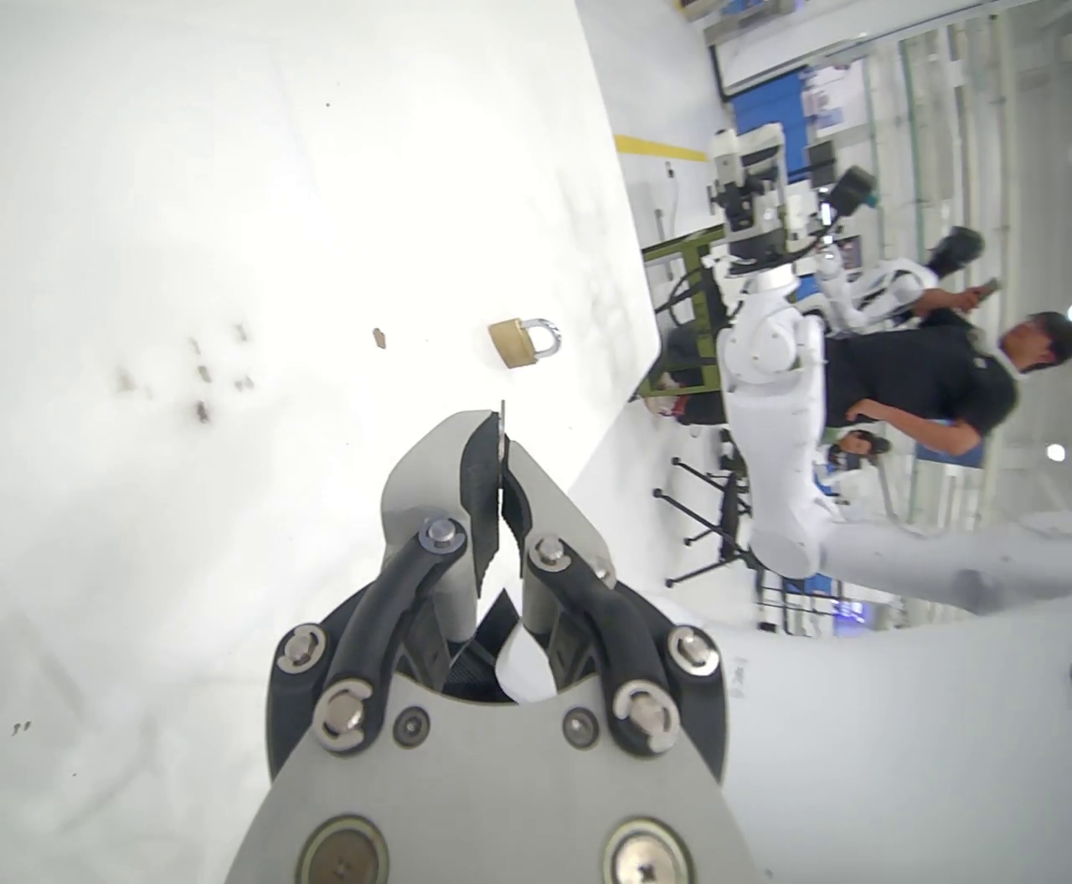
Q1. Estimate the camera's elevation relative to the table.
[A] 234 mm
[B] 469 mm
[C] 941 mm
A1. A

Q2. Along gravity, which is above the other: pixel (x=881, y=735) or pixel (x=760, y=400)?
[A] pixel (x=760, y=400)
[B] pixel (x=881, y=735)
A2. B

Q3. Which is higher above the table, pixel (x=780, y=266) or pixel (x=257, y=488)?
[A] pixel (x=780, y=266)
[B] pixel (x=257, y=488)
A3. A

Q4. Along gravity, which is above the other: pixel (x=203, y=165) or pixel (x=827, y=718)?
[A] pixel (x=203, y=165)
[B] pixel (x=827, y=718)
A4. B

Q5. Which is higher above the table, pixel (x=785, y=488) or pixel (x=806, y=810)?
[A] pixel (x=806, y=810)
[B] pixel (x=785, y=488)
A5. A

